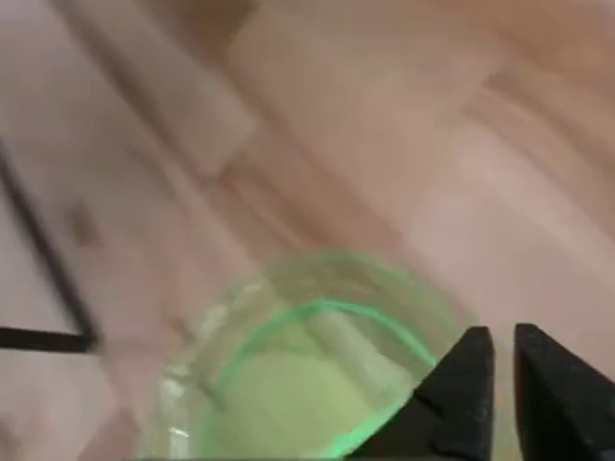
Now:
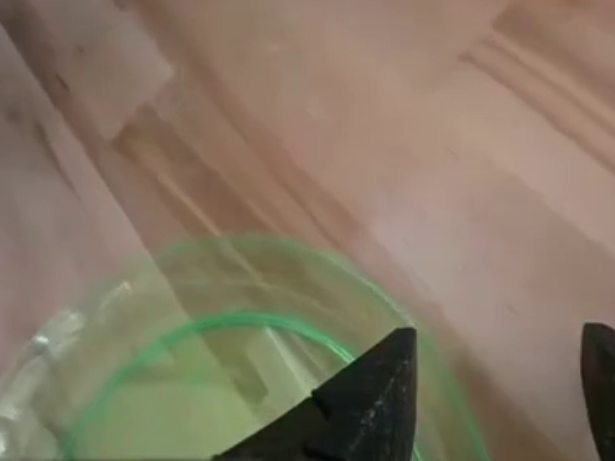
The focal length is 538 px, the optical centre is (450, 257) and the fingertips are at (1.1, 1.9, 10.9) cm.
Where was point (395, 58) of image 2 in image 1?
[415, 108]
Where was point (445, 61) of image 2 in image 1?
[451, 110]
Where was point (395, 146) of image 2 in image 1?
[420, 176]
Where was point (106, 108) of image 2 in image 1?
[206, 151]
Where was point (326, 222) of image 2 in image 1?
[376, 236]
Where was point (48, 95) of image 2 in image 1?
[160, 140]
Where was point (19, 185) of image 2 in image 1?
[149, 212]
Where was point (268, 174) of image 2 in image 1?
[333, 201]
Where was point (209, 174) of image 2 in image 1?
[289, 202]
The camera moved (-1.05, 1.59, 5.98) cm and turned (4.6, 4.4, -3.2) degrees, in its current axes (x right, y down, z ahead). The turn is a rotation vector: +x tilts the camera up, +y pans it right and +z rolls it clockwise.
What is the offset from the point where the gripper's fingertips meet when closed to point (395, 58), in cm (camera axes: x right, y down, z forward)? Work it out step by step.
In image 1: (415, 108)
Lens distortion: small
Corrected for the turn = (415, 108) rotated by (-4.6, -4.4, 3.2) degrees = (381, 150)
Shift in y = 150 - 58 = 92 px
Pixels from centre = 150 - 257 = -107 px
Depth = (focal length * move down - pixels from centre * move ahead) / shift = (538 * 1.59 - (-107) * 5.98) / 92 = (855.42 - (-639.86)) / 92 = 1495.28 / 92 = 16.3 cm
Right of the camera = (x - centre x) * depth / focal length = (395 - 450) * 16.3 / 538 = -1.7 cm
Down from the camera = (y - centre y) * depth / focal length = (58 - 257) * 16.3 / 538 = -6.0 cm
From the fingertips = (right, down, depth) - fingertips = (-1.7, -6.0, 16.3) - (1.1, 1.9, 10.9) = (-2.8, -7.9, 5.4) cm
Between the fingers? no
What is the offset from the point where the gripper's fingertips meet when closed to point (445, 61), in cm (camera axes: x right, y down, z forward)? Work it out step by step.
In image 1: (451, 110)
Lens distortion: small
Corrected for the turn = (451, 110) rotated by (-4.6, -4.4, 3.2) degrees = (417, 154)
Shift in y = 154 - 61 = 93 px
Pixels from centre = 154 - 257 = -103 px
Depth = (focal length * move down - pixels from centre * move ahead) / shift = (538 * 1.59 - (-103) * 5.98) / 93 = (855.42 - (-615.94)) / 93 = 1471.36 / 93 = 15.8 cm
Right of the camera = (x - centre x) * depth / focal length = (445 - 450) * 15.8 / 538 = -0.1 cm
Down from the camera = (y - centre y) * depth / focal length = (61 - 257) * 15.8 / 538 = -5.8 cm
From the fingertips = (right, down, depth) - fingertips = (-0.1, -5.8, 15.8) - (1.1, 1.9, 10.9) = (-1.2, -7.7, 4.9) cm
Between the fingers? no
